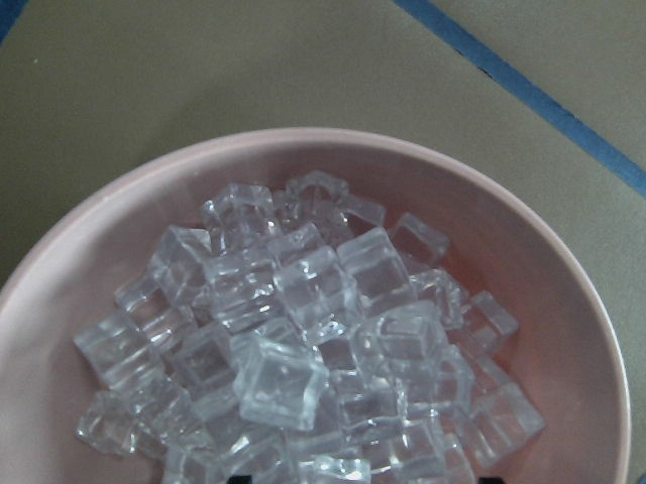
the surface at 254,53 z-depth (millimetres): 214
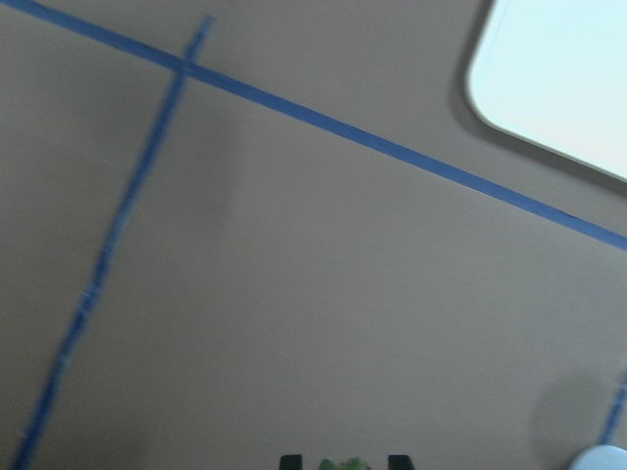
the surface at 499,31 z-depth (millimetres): 334
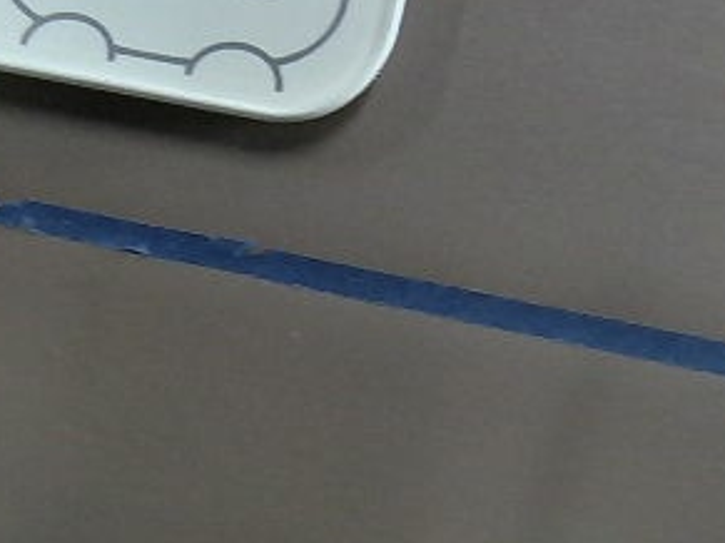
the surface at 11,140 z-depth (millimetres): 366
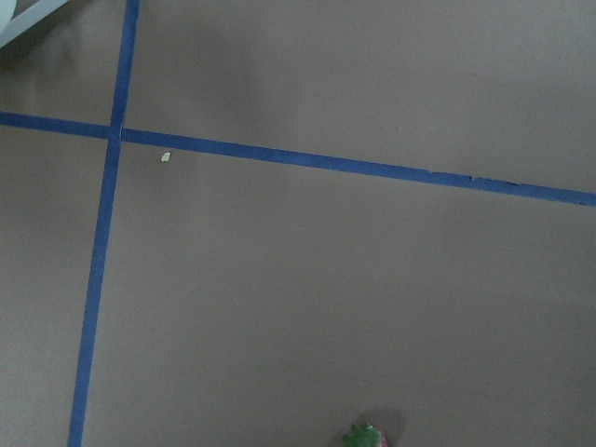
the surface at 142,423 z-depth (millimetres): 318
